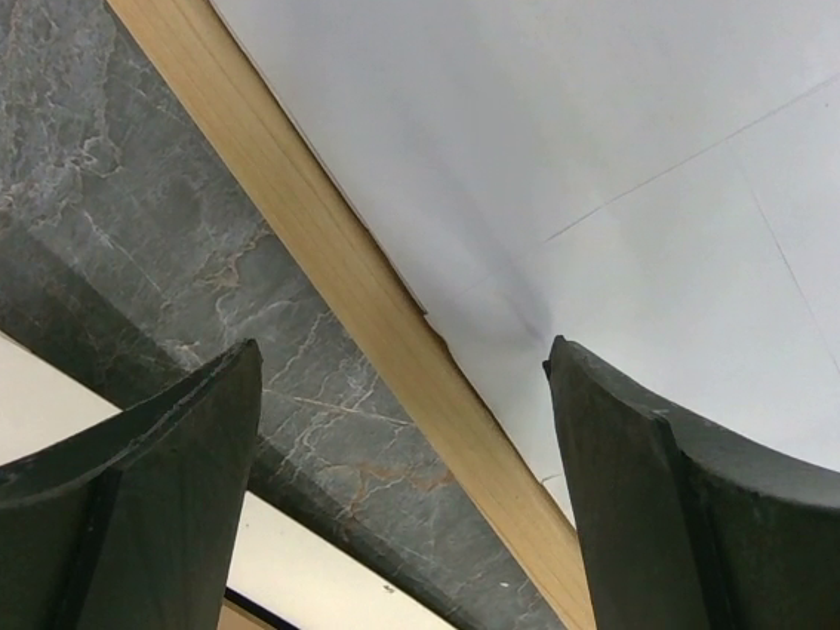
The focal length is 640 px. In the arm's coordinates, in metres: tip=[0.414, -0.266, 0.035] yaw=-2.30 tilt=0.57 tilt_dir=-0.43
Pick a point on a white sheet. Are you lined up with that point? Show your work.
White sheet: at (511, 65)
Where the gripper would land: (412, 342)
Error right in the picture ≈ 0.021 m
Error up in the picture ≈ 0.064 m
Picture right, in the arm's axes = (cos(yaw), sin(yaw)) = (cos(-2.30), sin(-2.30)) = (-0.666, -0.746)
Picture up, in the arm's axes = (-sin(yaw), cos(yaw)) = (0.746, -0.666)
Move = error right × picture right + error up × picture up = 0.021 × (-0.666, -0.746) + 0.064 × (0.746, -0.666) = (0.034, -0.058) m
Target = tip + move = (0.414, -0.266) + (0.034, -0.058) = (0.448, -0.324) m
Length of the move = √(0.034² + (-0.058)²) = 0.067 m
Lined up (within 0.02 m)? 0.067 ≥ 0.02, so no
